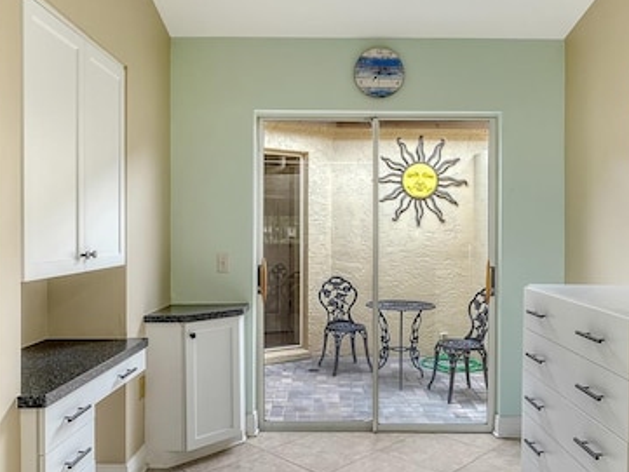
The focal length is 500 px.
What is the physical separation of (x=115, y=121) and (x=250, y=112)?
1052 millimetres

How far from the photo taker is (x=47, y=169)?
190 centimetres

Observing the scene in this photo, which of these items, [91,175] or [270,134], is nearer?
[91,175]

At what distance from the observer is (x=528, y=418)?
7.45 feet

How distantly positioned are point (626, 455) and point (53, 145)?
88.1 inches

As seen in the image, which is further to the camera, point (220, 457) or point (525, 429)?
point (220, 457)

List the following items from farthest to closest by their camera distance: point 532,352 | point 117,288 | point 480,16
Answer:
point 480,16 > point 117,288 > point 532,352

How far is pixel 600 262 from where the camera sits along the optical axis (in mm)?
2764

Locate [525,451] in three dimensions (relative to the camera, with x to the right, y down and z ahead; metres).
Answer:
(1.00, 1.02, 2.29)

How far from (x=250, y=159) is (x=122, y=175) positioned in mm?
968

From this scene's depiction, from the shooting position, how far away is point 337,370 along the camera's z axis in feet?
12.0

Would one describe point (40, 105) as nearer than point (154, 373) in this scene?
Yes

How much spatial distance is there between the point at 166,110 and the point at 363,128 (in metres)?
1.33

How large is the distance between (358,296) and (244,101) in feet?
5.12

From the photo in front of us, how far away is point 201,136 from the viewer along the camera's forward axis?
3.38 metres

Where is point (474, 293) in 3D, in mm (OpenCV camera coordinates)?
(1139, 407, 3459)

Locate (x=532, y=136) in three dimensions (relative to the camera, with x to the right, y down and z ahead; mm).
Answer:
(1477, -672, 3291)

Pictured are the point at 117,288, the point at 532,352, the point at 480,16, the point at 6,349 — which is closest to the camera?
the point at 6,349

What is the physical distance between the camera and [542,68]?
3.28m

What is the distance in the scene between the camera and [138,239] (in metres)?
2.80

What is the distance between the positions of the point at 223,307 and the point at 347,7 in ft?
6.64

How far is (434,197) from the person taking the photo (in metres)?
3.43

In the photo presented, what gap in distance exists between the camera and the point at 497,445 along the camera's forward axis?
3.18m
